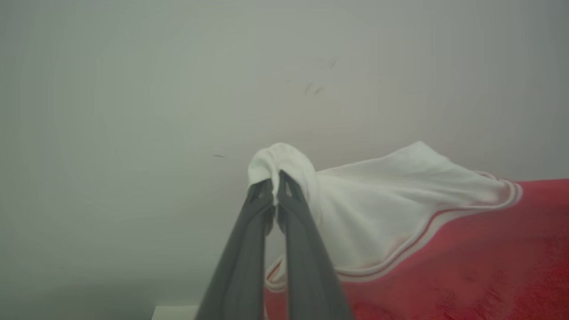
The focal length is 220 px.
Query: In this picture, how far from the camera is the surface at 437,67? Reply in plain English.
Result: Its depth is about 10.0 inches.
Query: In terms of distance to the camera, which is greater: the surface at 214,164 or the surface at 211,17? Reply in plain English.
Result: The surface at 214,164 is deeper.
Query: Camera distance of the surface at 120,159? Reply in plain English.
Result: Roughly 12.3 inches from the viewpoint.
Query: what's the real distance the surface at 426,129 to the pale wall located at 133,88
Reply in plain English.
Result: About 15.1 inches.
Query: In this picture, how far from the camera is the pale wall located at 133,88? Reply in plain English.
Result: Somewhere near 10.7 inches.
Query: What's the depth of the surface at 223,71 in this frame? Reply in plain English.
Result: Estimated at 10.3 inches.
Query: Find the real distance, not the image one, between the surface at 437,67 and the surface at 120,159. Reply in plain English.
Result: Approximately 17.2 inches.
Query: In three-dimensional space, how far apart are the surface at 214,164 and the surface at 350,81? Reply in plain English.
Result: That's roughly 8.5 inches.
